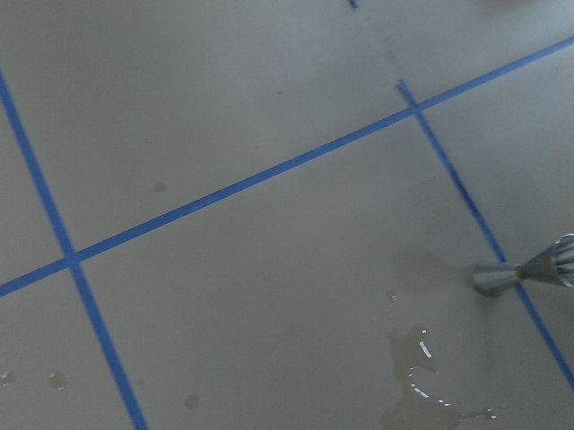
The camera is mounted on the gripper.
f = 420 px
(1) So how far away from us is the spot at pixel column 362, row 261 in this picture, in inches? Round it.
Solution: The spot at pixel column 362, row 261 sits about 18 inches away.
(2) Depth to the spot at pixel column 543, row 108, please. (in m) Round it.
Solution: Approximately 0.61 meters.
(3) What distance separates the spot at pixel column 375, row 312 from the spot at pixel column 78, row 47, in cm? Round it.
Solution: Around 43 centimeters.
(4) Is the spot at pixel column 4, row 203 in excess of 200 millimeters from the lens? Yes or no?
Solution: yes
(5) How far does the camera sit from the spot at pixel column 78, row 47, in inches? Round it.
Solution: Looks like 18 inches.
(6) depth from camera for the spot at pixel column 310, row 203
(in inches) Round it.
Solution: That's 18 inches.
